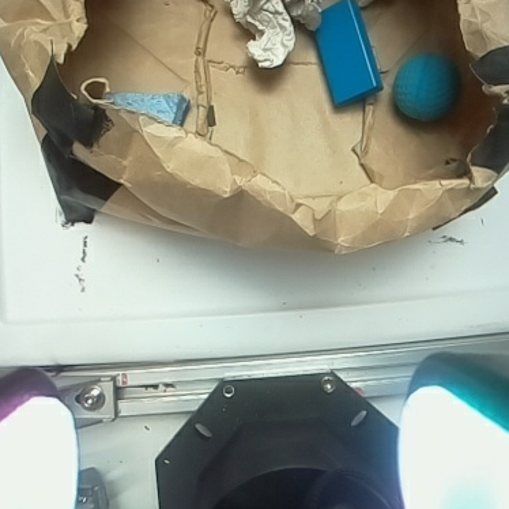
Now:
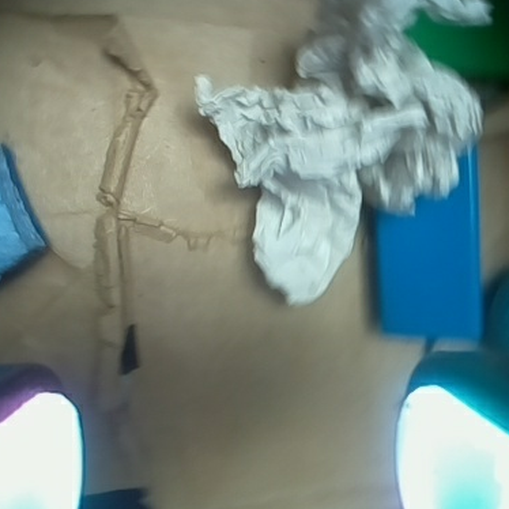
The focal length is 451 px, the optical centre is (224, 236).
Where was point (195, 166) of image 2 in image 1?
[235, 38]
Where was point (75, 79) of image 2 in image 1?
[183, 8]
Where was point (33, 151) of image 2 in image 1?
[168, 37]
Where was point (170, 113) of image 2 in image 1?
[223, 17]
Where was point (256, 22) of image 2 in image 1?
out of view
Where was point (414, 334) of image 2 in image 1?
[351, 103]
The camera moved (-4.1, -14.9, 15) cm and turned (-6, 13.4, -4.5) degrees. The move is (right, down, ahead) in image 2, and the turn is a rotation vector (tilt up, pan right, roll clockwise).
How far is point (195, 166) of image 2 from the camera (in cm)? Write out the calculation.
Match in image 1: (235, 38)
Lens distortion: small
Without the rotation = (235, 38) rotated by (6, -13.4, 4.5) degrees = (145, -28)
Shift in y = -28 - 166 = -194 px
Pixels from centre = -28 - 236 = -264 px
Depth = (focal length · move down - pixels from centre · move ahead) / shift = (451 · (-14.9) - (-264) · 15) / (-194) = (-6719.9 - (-3960)) / (-194) = -2759.9 / (-194) = 14.2 cm
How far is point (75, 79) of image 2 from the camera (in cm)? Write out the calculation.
Match in image 1: (183, 8)
Lens distortion: small
Without the rotation = (183, 8) rotated by (6, -13.4, 4.5) degrees = (89, -75)
Shift in y = -75 - 79 = -154 px
Pixels from centre = -75 - 236 = -311 px
Depth = (focal length · move down - pixels from centre · move ahead) / shift = (451 · (-14.9) - (-311) · 15) / (-154) = (-6719.9 - (-4665)) / (-154) = -2054.9 / (-154) = 13.3 cm
